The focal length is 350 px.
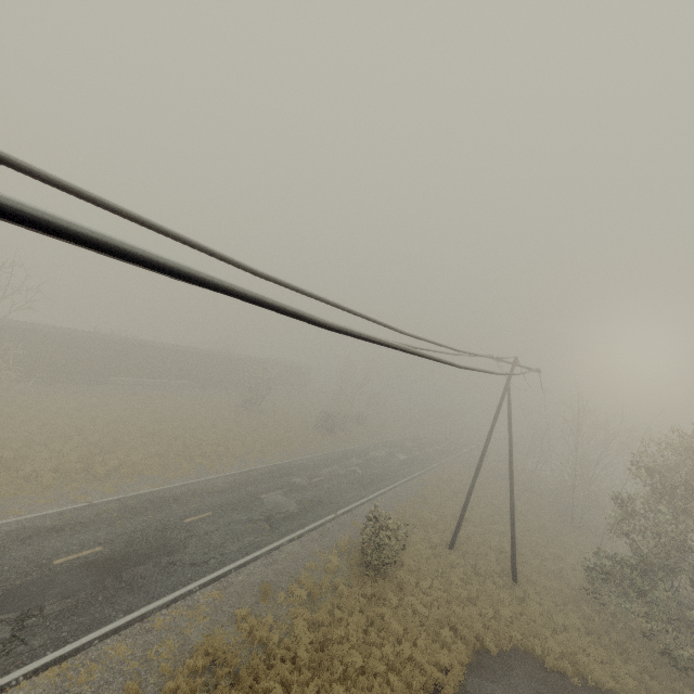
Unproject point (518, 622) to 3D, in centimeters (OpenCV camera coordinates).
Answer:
(778, 1249, 1570)

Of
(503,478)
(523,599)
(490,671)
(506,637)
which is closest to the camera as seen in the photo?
(490,671)

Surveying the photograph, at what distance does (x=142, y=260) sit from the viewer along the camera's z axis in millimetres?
1493

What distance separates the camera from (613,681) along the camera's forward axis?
45.2 ft

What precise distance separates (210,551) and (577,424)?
3031 centimetres

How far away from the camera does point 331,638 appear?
12.3 meters

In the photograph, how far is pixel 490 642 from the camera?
14.4 m

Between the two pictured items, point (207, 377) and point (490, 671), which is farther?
point (207, 377)

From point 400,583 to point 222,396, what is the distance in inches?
1325

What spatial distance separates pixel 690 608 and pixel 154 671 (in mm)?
22759

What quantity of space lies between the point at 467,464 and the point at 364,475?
770 inches

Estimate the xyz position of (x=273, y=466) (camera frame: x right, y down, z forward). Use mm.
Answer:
(-5544, 9075, 26281)

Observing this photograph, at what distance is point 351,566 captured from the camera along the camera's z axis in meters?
16.7

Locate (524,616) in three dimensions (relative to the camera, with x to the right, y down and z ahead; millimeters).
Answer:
(8430, 12813, 16500)

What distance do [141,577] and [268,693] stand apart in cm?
605

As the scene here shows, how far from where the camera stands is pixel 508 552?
2194cm

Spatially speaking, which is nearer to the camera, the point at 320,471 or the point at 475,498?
the point at 320,471

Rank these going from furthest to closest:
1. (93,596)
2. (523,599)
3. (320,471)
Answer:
(320,471), (523,599), (93,596)

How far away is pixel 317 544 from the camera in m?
18.0

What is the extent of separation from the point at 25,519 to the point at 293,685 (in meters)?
12.5

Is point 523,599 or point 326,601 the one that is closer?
point 326,601
